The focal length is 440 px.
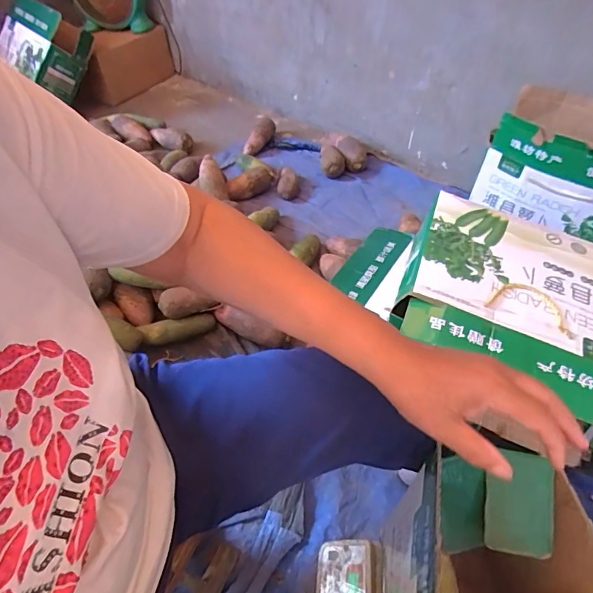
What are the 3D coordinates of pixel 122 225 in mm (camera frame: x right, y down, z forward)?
(-126, -51, 316)

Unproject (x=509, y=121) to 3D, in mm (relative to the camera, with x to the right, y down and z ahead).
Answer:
(460, -377, 939)

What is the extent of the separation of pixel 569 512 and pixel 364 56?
1.262 m

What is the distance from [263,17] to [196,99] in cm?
42.0

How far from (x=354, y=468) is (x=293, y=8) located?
1314 mm

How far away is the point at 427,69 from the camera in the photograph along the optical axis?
4.057ft

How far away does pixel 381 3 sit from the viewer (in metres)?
1.168

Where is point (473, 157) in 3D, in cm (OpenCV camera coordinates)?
(50.3, -39.5, 123.6)

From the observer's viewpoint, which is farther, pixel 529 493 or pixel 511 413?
pixel 529 493

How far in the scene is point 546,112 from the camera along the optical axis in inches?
40.33

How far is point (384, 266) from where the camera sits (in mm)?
914

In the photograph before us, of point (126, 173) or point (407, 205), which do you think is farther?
point (407, 205)

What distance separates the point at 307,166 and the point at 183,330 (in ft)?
2.441

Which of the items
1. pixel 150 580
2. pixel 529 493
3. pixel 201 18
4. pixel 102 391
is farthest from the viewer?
pixel 201 18

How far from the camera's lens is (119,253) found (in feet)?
1.075

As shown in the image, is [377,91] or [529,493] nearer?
[529,493]

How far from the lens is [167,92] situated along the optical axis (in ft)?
5.743

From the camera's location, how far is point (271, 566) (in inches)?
26.52

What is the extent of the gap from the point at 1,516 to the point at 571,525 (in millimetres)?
468

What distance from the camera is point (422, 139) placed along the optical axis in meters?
1.335

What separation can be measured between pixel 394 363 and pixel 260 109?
1543mm

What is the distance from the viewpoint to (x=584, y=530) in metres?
0.401

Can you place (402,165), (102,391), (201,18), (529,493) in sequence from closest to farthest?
(102,391) < (529,493) < (402,165) < (201,18)
